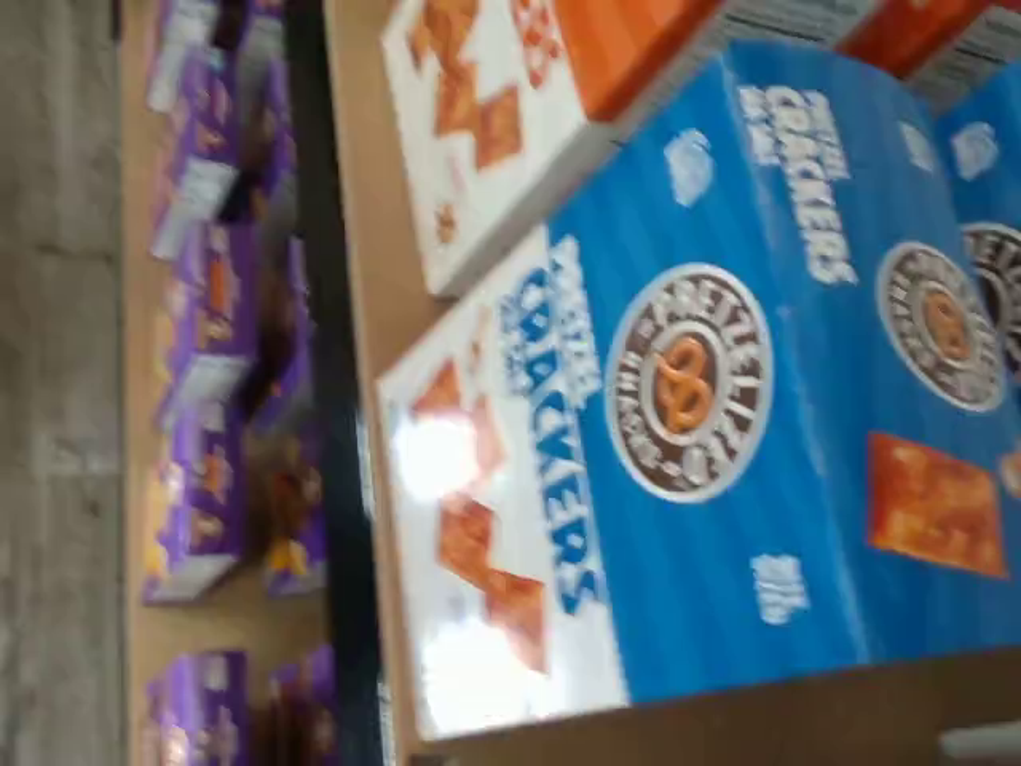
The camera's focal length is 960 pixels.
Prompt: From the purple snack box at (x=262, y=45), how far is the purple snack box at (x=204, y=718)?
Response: Approximately 26.8 inches.

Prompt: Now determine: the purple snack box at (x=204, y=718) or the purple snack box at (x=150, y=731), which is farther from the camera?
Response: The purple snack box at (x=150, y=731).

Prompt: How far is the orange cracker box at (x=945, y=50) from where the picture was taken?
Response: Approximately 12.9 inches.

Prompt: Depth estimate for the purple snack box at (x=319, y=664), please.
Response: Approximately 33.0 inches.

